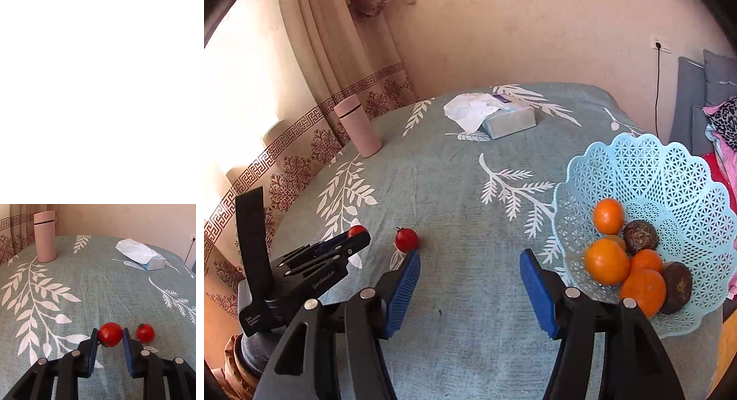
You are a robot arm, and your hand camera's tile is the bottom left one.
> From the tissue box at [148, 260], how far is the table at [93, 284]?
approx. 17.4 centimeters
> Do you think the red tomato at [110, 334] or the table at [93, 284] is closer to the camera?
the red tomato
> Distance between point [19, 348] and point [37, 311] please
approx. 7.6 centimeters
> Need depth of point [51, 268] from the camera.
approx. 28.2 centimeters
